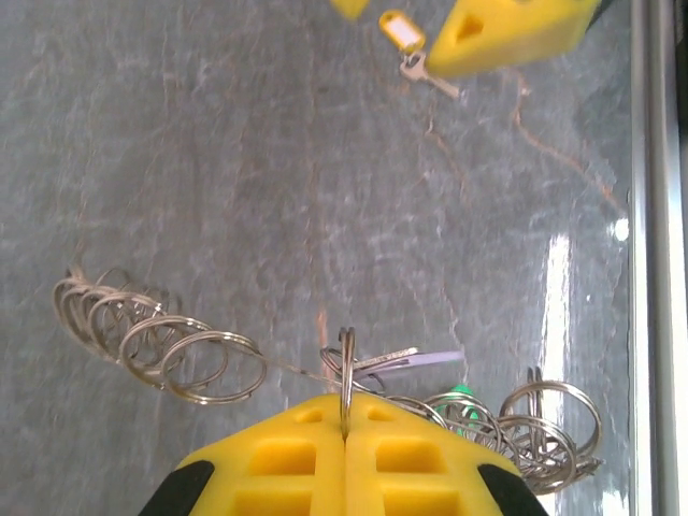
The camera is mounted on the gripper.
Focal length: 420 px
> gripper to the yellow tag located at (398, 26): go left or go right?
right
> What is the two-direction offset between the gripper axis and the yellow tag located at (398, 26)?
4.3 cm right / 9.4 cm up
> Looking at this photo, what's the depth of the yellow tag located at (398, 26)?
about 34.5 cm
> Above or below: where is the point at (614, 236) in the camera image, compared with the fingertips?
above
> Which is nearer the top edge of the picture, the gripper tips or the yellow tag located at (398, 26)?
the yellow tag located at (398, 26)
